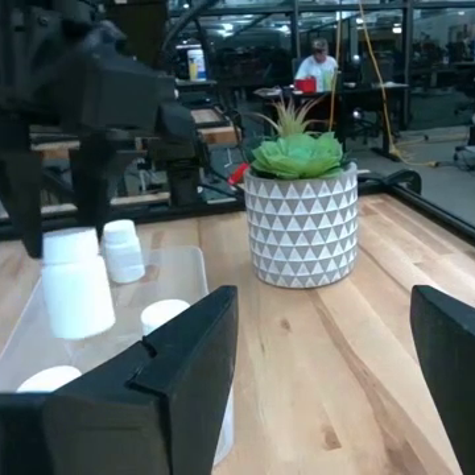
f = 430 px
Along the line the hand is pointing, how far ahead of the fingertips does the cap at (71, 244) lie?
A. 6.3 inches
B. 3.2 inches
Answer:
A
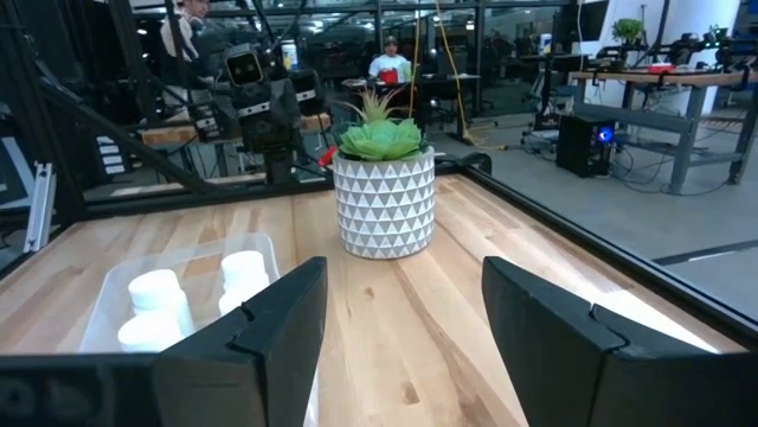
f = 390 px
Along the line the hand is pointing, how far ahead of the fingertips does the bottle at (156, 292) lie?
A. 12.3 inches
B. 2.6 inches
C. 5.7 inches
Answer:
C
